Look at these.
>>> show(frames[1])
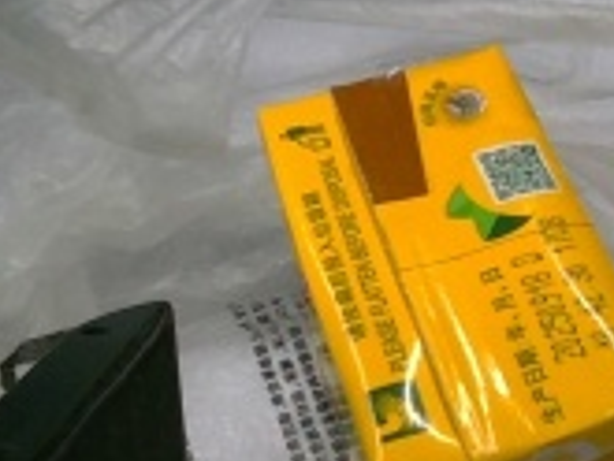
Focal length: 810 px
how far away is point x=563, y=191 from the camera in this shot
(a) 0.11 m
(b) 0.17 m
(a)
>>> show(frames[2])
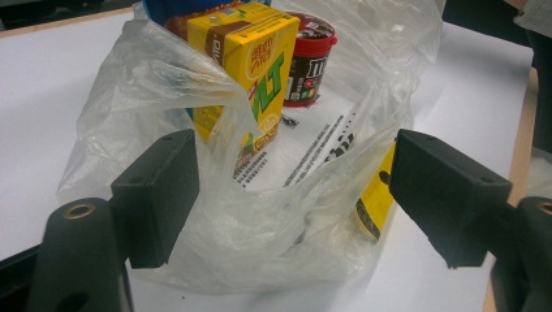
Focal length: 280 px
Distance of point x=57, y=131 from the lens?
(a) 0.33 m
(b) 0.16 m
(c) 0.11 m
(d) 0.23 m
(d)
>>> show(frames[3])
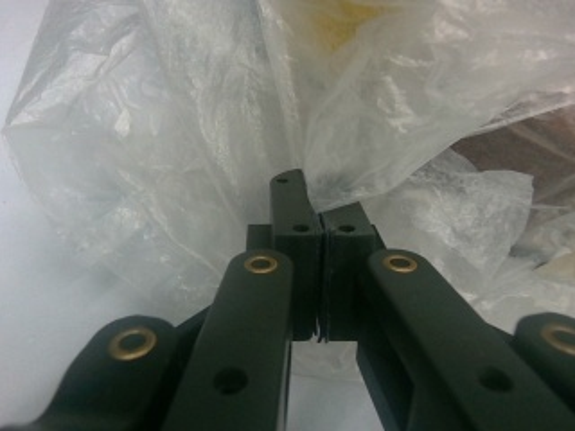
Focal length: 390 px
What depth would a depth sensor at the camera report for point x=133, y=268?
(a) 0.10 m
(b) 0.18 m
(a)
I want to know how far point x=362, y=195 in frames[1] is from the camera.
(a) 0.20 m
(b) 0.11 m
(b)
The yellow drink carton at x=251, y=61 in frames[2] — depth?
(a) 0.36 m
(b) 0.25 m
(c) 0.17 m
(c)
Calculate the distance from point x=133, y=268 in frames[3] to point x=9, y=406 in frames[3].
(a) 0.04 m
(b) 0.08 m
(a)
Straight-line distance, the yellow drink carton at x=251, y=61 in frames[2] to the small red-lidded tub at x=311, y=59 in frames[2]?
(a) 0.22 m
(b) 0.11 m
(b)
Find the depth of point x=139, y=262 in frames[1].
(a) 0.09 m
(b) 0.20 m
(b)
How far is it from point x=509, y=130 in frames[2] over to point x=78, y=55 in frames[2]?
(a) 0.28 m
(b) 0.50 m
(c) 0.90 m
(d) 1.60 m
(b)
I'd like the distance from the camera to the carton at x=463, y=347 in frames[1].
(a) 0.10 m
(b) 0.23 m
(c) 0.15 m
(a)
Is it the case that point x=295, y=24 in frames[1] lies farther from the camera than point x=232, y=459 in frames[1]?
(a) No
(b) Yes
(a)
